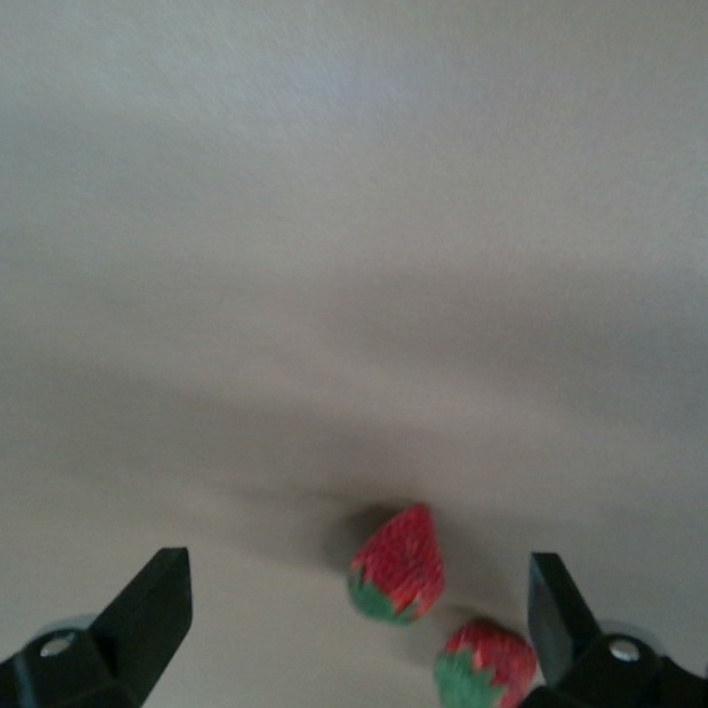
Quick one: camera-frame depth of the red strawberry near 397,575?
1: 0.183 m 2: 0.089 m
1
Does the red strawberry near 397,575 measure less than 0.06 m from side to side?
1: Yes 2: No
1
